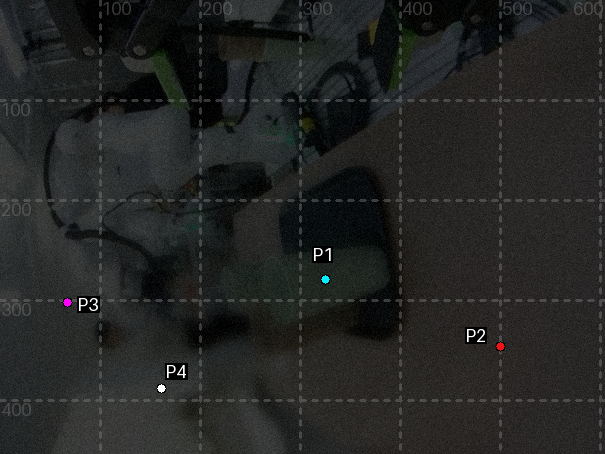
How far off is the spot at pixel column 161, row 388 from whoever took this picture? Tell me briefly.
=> I'd say 352.6 cm.
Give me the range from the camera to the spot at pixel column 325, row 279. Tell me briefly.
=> The spot at pixel column 325, row 279 sits about 40.8 cm away.
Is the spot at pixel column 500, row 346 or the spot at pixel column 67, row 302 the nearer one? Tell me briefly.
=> I'd say the spot at pixel column 500, row 346.
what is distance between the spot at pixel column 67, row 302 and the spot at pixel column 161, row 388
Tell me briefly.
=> About 193.0 cm, straight-line.
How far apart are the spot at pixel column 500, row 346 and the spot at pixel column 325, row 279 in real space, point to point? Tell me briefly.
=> Just about 21.9 cm.
